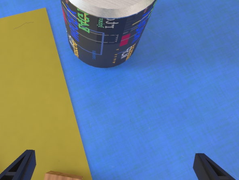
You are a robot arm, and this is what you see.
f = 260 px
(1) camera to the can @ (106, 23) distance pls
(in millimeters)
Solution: 171 mm.
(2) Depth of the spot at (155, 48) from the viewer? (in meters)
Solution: Close to 0.278 m.
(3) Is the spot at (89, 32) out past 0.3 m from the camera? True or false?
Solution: False.
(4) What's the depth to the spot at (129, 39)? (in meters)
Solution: 0.207 m, roughly.
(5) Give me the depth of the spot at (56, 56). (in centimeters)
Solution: Approximately 26.3 cm.
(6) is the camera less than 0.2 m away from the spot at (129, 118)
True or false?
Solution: False.
